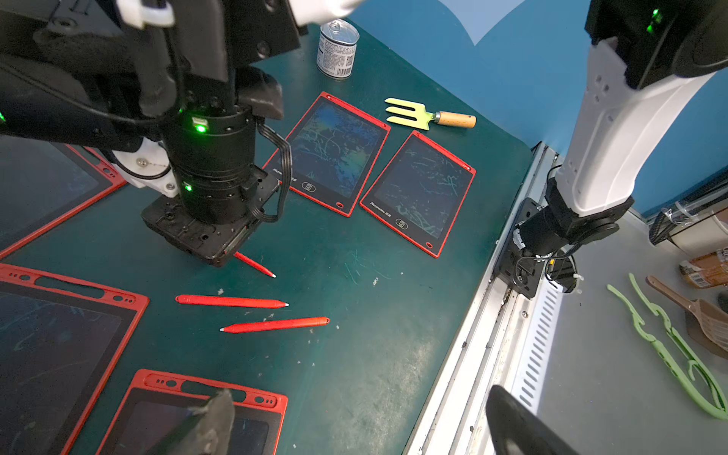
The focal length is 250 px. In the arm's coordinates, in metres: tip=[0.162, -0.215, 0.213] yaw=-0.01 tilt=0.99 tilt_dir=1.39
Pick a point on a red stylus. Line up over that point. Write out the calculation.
Red stylus: pixel (312, 321)
Going straight down, the gripper lands at: (311, 395)
Gap right in the image ≈ -0.006 m
Gap up in the image ≈ 0.070 m
Image right, in the arm's axes = (cos(yaw), sin(yaw)) = (cos(-0.01), sin(-0.01)) = (1.000, -0.010)
Image up, in the arm's axes = (-sin(yaw), cos(yaw)) = (0.010, 1.000)
Move = gap right × image right + gap up × image up = -0.006 × (1.000, -0.010) + 0.070 × (0.010, 1.000) = (-0.005, 0.070) m
Goal = tip + move = (0.162, -0.215) + (-0.005, 0.070) = (0.157, -0.145) m
Distance to move = √((-0.005)² + 0.070²) = 0.070 m
Lined up before the move (within 0.02 m)? 0.070 ≥ 0.02, so no
